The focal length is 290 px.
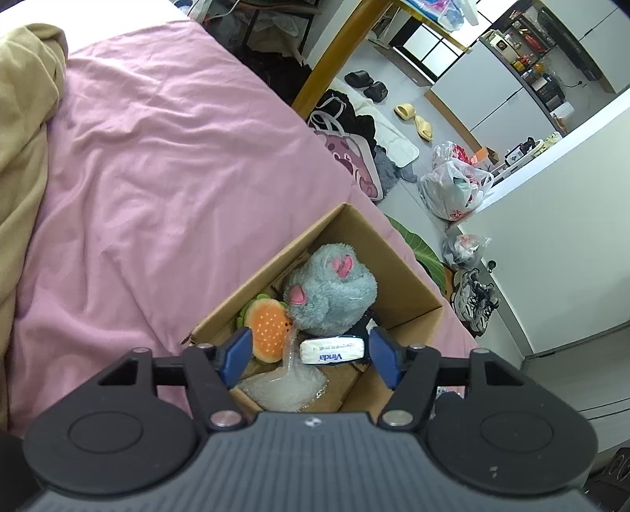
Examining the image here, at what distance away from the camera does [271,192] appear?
36.1 cm

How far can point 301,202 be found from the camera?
14.67 inches

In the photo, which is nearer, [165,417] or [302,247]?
[165,417]

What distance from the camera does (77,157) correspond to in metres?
0.248

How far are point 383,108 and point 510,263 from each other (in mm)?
1135

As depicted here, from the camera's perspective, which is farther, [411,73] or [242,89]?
[411,73]

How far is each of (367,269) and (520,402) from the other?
256 mm

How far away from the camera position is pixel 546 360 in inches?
45.49

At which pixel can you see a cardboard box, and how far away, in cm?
(387, 277), 30.4 cm

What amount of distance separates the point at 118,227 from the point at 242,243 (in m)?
0.139

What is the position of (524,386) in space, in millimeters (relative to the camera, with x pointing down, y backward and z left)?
(35, -61, -60)

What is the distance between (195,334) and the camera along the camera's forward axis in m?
0.172

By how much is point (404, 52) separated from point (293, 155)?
289.4cm

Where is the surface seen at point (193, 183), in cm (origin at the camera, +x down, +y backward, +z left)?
(-9.4, -31.8, 13.9)

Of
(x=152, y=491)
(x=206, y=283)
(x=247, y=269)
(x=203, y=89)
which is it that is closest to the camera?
(x=152, y=491)

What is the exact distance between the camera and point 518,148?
1.134m

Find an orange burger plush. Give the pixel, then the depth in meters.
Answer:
(270, 329), 0.251 meters

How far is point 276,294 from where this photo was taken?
30.8 centimetres

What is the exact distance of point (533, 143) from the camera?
1.071 metres

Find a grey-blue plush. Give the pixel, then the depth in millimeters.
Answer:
[335, 295], 259 millimeters

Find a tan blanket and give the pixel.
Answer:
(24, 138)

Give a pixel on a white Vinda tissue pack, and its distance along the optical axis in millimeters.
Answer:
(333, 351), 232 millimeters

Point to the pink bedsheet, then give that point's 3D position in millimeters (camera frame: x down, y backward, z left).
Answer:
(158, 177), at (-99, -299, 180)
